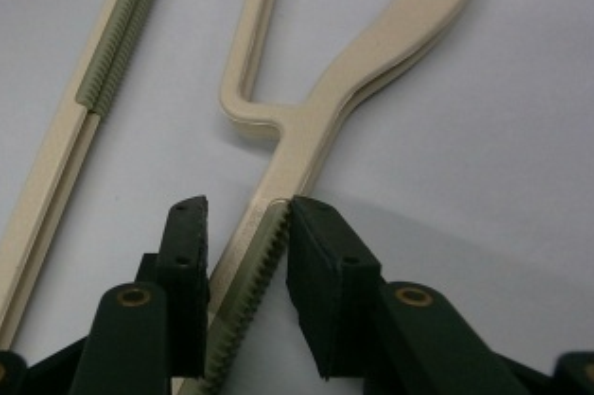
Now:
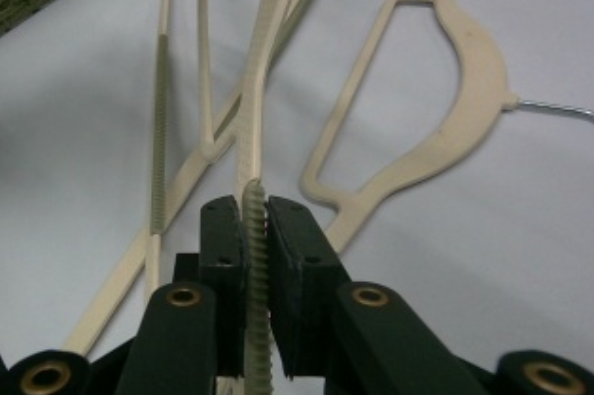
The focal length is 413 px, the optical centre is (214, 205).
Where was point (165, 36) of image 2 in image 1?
out of view
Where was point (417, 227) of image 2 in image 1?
[398, 134]
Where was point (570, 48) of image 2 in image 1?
out of view
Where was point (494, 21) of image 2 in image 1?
out of view
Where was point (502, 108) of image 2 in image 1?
out of view
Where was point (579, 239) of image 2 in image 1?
out of view
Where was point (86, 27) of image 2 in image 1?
out of view
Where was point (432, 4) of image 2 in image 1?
out of view
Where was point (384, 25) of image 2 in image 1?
out of view
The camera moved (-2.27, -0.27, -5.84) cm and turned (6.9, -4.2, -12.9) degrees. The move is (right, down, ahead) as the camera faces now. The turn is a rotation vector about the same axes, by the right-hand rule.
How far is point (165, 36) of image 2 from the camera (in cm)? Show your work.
Same point in image 1: out of view, so can't triangulate
Depth by eye ~ 28.1 cm
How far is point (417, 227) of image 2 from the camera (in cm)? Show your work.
Same point in image 1: (398, 134)
Lens distortion: small
Without the rotation = (398, 134) rotated by (-6.9, 4.2, 12.9) degrees = (440, 230)
Disparity in x = 440 - 417 = 23 px
Pixels from centre = 440 - 214 = 226 px
Depth = (focal length * move right - pixels from centre * move ahead) / disparity = (413 * (-2.27) - 226 * (-5.84)) / 23 = (-937.51 - (-1319.84)) / 23 = 382.33 / 23 = 16.6 cm
